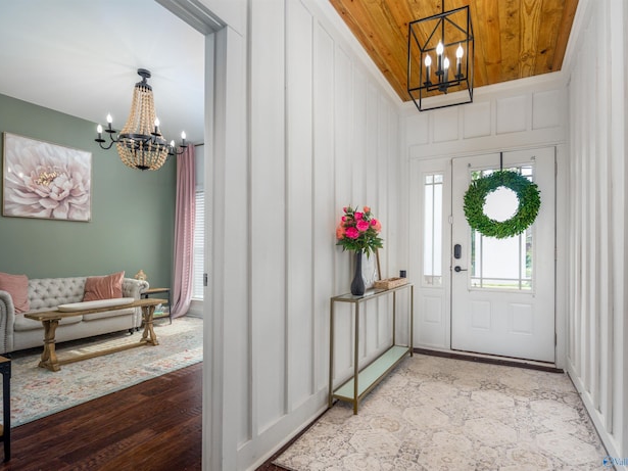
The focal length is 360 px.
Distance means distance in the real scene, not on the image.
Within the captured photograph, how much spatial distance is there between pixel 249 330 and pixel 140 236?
4.68 metres

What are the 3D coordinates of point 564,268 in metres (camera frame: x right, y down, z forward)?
(2.52, 0.33, 3.64)

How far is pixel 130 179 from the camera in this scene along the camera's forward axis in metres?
5.69

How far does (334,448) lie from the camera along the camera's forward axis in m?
2.11

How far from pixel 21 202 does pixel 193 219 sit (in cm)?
233

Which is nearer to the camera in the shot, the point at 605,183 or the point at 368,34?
the point at 605,183

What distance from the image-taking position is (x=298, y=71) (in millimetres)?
2376

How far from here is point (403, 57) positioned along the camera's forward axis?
3.41 metres

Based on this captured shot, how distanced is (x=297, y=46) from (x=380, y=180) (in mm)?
1731

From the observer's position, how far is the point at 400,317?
169 inches

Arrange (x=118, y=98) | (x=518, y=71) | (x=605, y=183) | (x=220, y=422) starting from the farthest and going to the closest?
(x=118, y=98) → (x=518, y=71) → (x=605, y=183) → (x=220, y=422)

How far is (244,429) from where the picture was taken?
189 cm

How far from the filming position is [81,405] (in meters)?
2.76

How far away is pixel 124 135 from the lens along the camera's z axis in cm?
358

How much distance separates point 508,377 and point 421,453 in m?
1.71

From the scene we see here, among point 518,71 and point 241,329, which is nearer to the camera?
point 241,329

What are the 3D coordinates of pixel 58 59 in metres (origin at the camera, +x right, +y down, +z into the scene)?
(-2.44, -1.68, 3.50)

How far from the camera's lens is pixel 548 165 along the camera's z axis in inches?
147

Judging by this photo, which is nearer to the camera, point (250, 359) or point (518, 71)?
point (250, 359)

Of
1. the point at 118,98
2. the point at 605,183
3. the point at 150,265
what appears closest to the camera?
the point at 605,183

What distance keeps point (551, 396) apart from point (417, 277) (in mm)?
1775

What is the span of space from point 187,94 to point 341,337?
336 cm

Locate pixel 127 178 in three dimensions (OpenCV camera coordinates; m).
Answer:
(-2.89, -0.88, 5.65)
